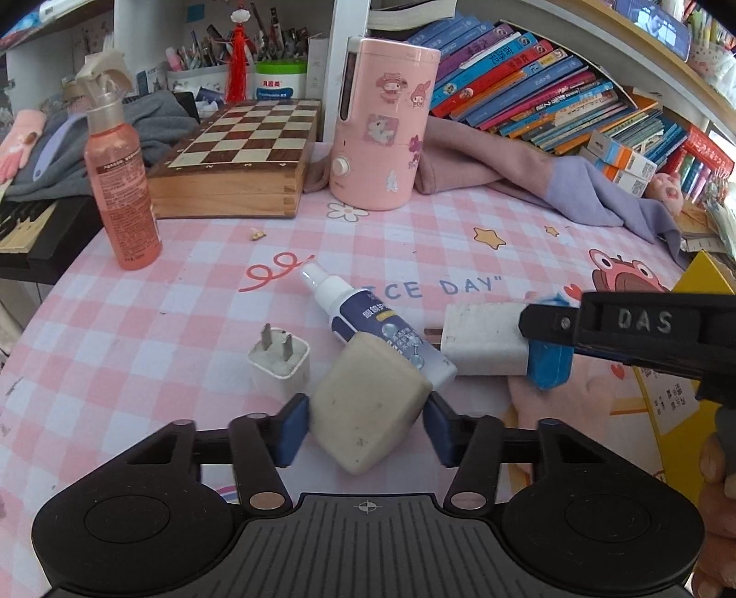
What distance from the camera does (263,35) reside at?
0.44m

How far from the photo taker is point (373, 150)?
0.27 meters

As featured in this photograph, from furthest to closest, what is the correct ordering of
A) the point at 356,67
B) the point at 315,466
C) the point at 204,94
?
the point at 204,94
the point at 356,67
the point at 315,466

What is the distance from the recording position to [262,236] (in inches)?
10.57

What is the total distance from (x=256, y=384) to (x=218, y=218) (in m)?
0.18

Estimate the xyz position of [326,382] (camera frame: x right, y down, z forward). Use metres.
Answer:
(-0.018, 0.027, 0.139)

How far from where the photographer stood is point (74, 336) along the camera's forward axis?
0.18 meters

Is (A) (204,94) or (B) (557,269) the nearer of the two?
(B) (557,269)

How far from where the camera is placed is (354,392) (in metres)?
0.13

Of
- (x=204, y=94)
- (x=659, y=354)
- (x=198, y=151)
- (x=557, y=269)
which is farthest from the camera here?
(x=204, y=94)

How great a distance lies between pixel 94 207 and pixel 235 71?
0.856 feet

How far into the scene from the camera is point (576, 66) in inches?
14.29

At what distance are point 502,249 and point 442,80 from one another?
1.021 feet

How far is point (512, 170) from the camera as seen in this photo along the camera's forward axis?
0.37m

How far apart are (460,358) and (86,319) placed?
0.846 feet

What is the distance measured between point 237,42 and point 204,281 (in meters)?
0.35

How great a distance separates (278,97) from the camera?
438mm

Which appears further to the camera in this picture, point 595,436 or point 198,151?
point 198,151

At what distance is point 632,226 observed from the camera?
1.401ft

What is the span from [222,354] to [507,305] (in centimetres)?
17.2

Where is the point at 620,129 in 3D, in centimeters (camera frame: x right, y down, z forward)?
(44.7, -33.5, 42.1)

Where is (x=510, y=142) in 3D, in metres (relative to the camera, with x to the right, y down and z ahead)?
(0.183, -0.228, 0.380)

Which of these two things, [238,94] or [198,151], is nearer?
[198,151]
